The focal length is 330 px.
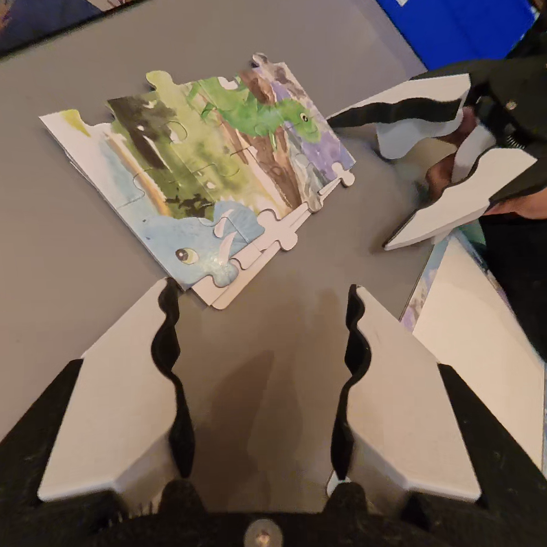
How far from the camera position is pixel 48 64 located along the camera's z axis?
162 mm

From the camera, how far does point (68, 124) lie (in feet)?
0.506

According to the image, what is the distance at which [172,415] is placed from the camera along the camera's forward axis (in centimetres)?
7.0

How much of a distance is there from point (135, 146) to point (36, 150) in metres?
0.042

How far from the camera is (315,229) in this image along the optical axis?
224mm

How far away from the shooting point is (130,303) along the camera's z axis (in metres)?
0.138

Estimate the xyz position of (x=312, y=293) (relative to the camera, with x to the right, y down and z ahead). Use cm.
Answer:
(2.4, 1.4, 20.0)

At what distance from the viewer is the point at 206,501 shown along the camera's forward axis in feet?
0.396

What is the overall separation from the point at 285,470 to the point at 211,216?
0.437 feet

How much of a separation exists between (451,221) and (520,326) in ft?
0.755

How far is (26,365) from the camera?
0.358ft

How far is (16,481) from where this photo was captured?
0.056 meters

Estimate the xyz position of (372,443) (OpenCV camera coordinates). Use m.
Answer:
(0.021, 0.036, 0.065)

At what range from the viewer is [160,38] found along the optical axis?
0.211 metres

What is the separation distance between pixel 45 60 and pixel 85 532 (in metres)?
0.192

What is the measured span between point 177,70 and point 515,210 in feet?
0.935

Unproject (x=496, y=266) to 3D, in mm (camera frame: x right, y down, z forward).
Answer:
(239, -3, 359)

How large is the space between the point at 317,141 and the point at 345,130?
4.4cm
